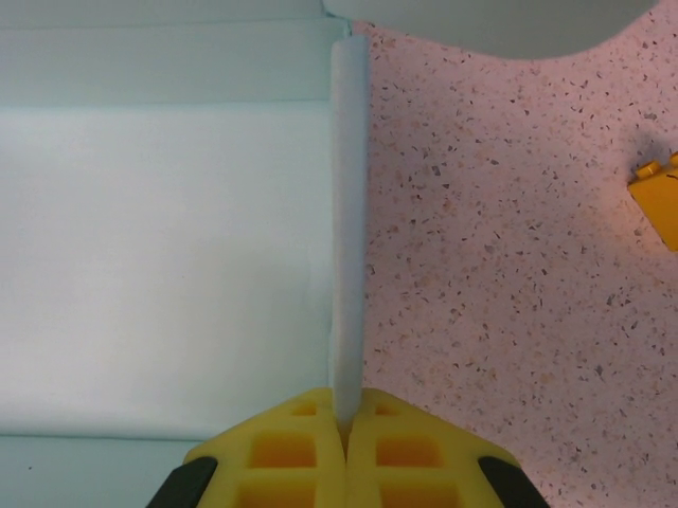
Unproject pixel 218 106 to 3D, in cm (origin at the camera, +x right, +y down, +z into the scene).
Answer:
(-3.7, -4.7, 12.7)

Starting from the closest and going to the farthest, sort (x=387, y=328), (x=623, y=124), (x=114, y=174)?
1. (x=114, y=174)
2. (x=387, y=328)
3. (x=623, y=124)

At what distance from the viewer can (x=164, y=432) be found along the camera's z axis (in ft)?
0.413

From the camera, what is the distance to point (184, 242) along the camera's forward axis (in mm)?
126

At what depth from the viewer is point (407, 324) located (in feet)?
0.541

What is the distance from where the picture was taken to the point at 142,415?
12.6 centimetres

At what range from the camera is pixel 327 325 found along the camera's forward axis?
0.400ft

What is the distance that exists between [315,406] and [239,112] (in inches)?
3.56

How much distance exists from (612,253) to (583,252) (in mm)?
16

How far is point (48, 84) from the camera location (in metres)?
0.125

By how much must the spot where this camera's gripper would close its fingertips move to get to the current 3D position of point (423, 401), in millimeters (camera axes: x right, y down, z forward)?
(31, 22, 69)

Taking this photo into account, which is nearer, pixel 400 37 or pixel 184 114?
pixel 184 114

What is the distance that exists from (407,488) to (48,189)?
135 mm

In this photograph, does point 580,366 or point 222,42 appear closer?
point 222,42

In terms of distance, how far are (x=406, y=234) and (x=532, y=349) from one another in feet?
0.238

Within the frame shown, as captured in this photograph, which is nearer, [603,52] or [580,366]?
[580,366]

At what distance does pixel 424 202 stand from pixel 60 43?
132mm

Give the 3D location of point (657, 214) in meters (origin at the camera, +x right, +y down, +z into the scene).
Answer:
(0.146, -0.020, 0.189)

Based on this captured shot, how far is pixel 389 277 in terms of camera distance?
166mm

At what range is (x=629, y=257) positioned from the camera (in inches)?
7.47

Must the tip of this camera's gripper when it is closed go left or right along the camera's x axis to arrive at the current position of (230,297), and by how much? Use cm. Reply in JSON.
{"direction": "left", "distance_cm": 3.4}

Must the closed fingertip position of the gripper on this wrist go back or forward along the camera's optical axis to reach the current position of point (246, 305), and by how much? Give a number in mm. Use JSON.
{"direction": "forward", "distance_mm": 31}

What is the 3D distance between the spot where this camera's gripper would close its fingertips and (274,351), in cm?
3.8

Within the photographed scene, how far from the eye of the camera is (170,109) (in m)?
0.128

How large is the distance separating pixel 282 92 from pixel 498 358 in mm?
131

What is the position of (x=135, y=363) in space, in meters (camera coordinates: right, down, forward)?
(-0.063, 0.032, 0.126)

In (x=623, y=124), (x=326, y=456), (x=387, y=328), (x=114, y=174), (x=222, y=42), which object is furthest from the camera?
(x=623, y=124)
